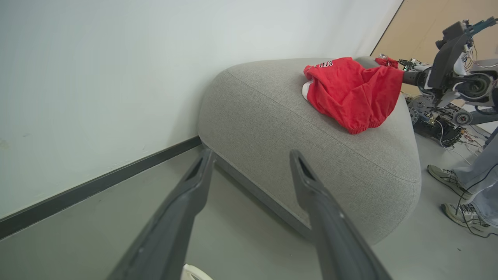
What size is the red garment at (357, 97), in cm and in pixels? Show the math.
True size ≈ 17.3 cm
Edges: (309, 86), (394, 106)
Size in pixels = √((394 - 309)² + (106 - 86)²) = 87 px
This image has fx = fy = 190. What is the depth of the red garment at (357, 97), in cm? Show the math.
Depth = focal length · true size / size in pixels = 190 · 17.3 / 87 = 37.8 cm
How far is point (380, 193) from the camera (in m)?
0.357
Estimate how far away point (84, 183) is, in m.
0.402
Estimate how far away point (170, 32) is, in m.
0.364
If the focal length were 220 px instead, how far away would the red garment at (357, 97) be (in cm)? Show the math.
Depth = focal length · true size / size in pixels = 220 · 17.3 / 87 = 43.7 cm
